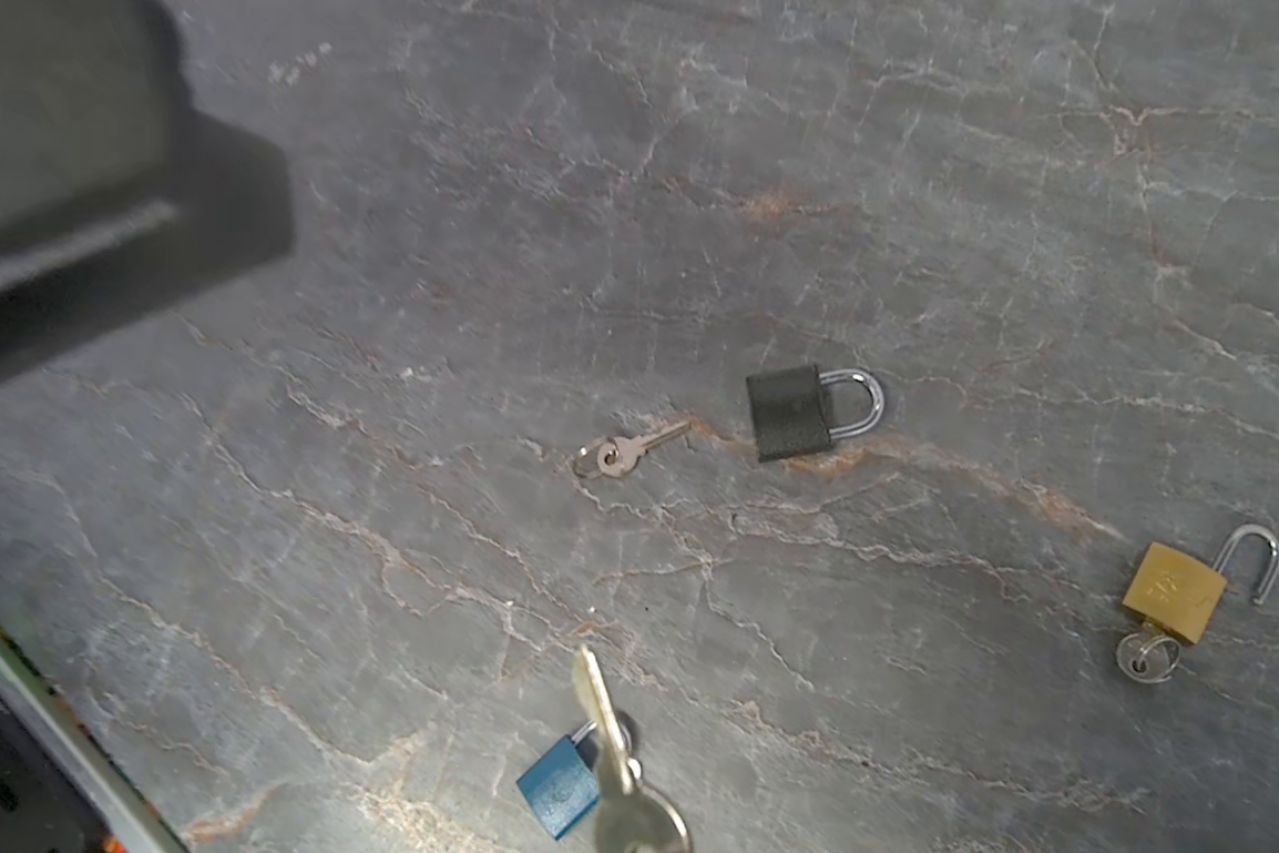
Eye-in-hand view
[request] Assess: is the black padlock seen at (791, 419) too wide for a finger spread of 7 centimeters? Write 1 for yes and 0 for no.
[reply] 0
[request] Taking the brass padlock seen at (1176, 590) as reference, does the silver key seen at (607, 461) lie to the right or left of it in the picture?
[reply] Left
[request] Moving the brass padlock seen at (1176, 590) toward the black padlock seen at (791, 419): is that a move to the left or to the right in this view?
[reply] Left
